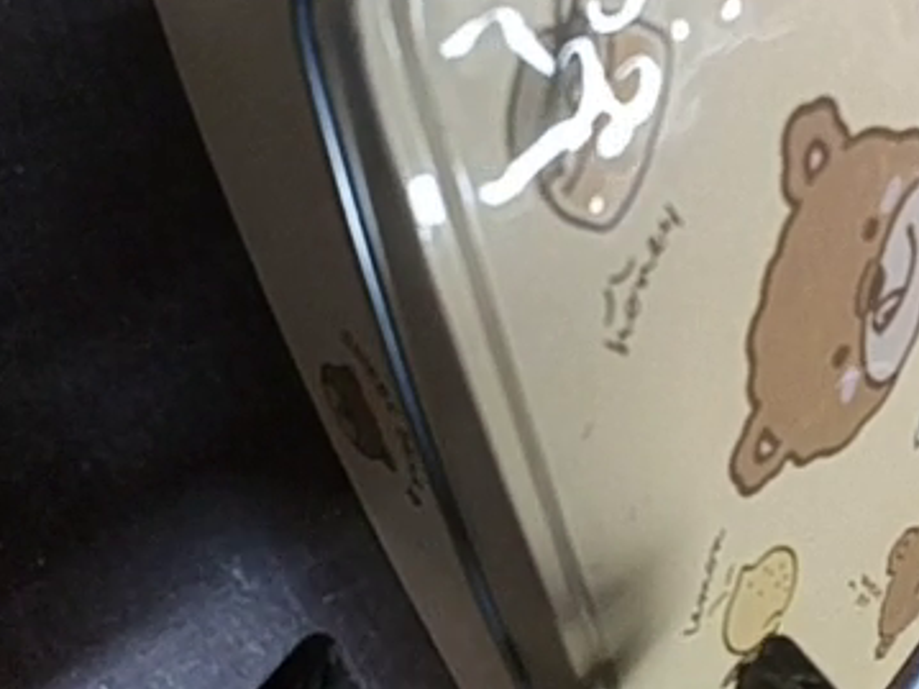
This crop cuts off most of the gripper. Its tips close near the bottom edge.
In the image from the wrist camera, what shift lines the gripper up on the lid at (x=689, y=78), in centimeters?
right by 1.3 cm and up by 6.7 cm
